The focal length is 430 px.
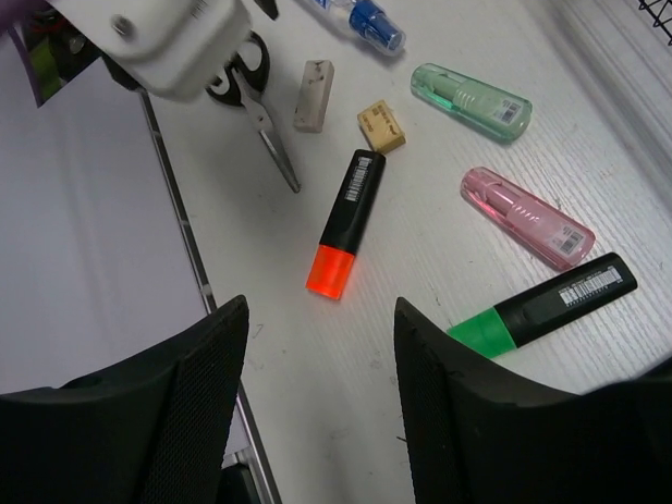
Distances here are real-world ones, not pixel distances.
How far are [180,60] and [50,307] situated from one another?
36.5 centimetres

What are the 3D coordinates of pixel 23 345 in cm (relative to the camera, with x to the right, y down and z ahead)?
(-30.1, 9.0, 40.5)

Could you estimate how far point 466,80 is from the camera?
282 mm

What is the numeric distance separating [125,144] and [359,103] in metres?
0.23

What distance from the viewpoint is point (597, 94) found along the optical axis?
0.26m

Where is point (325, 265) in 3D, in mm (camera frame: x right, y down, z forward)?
(-7, 9, 292)

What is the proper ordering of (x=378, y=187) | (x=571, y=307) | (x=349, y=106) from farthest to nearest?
1. (x=349, y=106)
2. (x=378, y=187)
3. (x=571, y=307)

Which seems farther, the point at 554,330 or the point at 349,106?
the point at 349,106

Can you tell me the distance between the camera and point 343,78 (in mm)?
329

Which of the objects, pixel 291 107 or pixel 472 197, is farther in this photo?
pixel 291 107

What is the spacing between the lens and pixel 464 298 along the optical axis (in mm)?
269

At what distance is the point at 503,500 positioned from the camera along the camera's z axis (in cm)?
5.9

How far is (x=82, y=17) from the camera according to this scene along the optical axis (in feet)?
0.43

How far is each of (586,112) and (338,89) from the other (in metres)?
0.17

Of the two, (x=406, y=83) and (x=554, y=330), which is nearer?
(x=554, y=330)

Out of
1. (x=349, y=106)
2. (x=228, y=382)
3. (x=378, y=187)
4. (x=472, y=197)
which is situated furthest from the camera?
(x=349, y=106)

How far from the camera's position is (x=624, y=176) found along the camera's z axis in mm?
249

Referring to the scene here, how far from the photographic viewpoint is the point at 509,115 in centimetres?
26.6

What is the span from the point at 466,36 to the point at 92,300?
37.7 cm

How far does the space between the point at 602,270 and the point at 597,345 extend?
4.3cm

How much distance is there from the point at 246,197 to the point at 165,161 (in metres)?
0.10

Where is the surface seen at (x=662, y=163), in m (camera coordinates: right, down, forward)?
(0.188, -0.051, 0.243)

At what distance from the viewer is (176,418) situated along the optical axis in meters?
0.08
